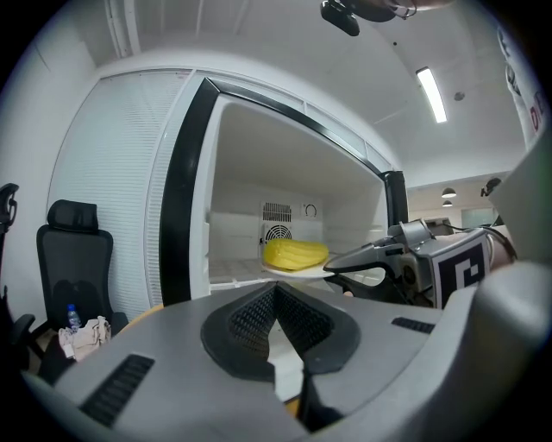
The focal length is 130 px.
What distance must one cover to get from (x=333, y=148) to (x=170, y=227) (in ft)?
0.670

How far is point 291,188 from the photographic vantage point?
33.5cm

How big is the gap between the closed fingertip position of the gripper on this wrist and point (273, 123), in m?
0.158

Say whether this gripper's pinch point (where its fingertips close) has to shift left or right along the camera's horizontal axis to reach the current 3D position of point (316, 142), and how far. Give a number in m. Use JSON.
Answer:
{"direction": "right", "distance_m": 0.045}

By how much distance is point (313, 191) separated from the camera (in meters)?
0.352

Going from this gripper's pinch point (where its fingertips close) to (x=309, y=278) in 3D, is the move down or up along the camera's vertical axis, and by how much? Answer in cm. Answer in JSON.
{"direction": "down", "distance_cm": 2.9}

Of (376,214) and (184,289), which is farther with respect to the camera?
(376,214)

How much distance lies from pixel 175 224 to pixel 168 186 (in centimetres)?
2.7

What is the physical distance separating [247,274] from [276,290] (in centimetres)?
10.2

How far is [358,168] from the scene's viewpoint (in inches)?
8.14

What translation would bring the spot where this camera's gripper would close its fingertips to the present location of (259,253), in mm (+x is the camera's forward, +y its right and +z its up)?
(198, -48, -29)

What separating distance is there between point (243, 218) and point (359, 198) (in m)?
0.299

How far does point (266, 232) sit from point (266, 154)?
0.191 meters

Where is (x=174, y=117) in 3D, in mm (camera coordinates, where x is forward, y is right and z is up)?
(495, -555, 558)

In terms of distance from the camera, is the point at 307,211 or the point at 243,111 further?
the point at 307,211

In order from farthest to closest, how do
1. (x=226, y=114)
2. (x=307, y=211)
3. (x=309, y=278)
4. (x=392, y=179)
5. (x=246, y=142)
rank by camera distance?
(x=307, y=211), (x=392, y=179), (x=309, y=278), (x=246, y=142), (x=226, y=114)

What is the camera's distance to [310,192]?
0.367 metres

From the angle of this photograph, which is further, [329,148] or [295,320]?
[329,148]

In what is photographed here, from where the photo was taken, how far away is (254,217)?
1.016 ft

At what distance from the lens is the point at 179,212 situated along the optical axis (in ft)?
0.248

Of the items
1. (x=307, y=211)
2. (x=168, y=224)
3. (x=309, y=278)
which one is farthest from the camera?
(x=307, y=211)

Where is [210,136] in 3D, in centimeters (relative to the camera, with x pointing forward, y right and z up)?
(8.5, -5.1, 6.5)

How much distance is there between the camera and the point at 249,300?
7.5 cm

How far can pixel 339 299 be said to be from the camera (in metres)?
0.071

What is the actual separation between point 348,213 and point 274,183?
8.62 inches

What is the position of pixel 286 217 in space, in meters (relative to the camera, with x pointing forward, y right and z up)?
(0.354, 0.030, 0.004)

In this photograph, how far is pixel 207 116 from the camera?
0.083 meters
